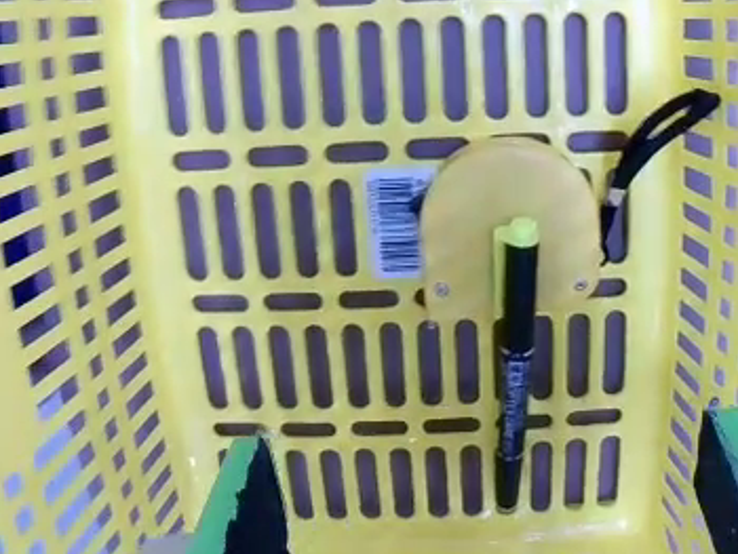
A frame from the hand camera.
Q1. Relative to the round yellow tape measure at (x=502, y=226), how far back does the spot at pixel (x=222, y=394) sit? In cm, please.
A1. By about 6.3 centimetres.

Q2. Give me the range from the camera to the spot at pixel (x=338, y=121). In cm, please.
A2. That's 25.4 centimetres.

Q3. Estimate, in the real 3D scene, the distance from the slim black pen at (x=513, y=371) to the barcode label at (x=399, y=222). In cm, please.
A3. Close to 6.4 centimetres.

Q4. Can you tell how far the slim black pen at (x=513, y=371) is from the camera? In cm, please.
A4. Looks like 24.8 centimetres.

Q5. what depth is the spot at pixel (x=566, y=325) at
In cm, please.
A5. Depth: 27.2 centimetres.

